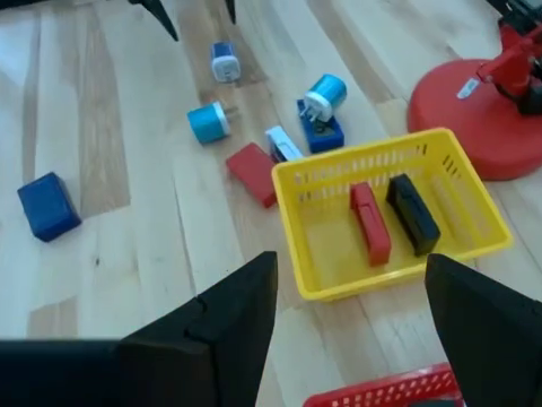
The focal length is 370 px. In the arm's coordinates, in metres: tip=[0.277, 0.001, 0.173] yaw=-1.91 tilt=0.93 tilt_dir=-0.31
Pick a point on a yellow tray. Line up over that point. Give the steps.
Yellow tray: at (425, 156)
Where the gripper would land: (344, 370)
Gap right in the picture ≈ 0.075 m
Gap up in the picture ≈ 0.165 m
Picture right, in the arm's axes = (cos(yaw), sin(yaw)) = (cos(-1.91), sin(-1.91)) = (-0.333, -0.943)
Picture up, in the arm's axes = (-sin(yaw), cos(yaw)) = (0.943, -0.333)
Move = gap right * picture right + gap up * picture up = 0.075 * (-0.333, -0.943) + 0.165 * (0.943, -0.333) = (0.131, -0.126) m
New position = tip + move = (0.277, 0.001) + (0.131, -0.126) = (0.408, -0.125) m
Length of the move = sqrt(0.131^2 + (-0.126)^2) = 0.182 m
Already lined up (within 0.02 m)? 0.182 >= 0.02, so no
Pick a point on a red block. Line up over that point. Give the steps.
Red block: at (248, 163)
Where the gripper would land: (344, 370)
Gap right in the picture ≈ -0.084 m
Gap up in the picture ≈ 0.177 m
Picture right, in the arm's axes = (cos(yaw), sin(yaw)) = (cos(-1.91), sin(-1.91)) = (-0.333, -0.943)
Picture up, in the arm's axes = (-sin(yaw), cos(yaw)) = (0.943, -0.333)
Move = gap right * picture right + gap up * picture up = -0.084 * (-0.333, -0.943) + 0.177 * (0.943, -0.333) = (0.195, 0.020) m
New position = tip + move = (0.277, 0.001) + (0.195, 0.020) = (0.472, 0.021) m
Length of the move = sqrt(0.195^2 + 0.020^2) = 0.196 m
Already lined up (within 0.02 m)? 0.196 >= 0.02, so no
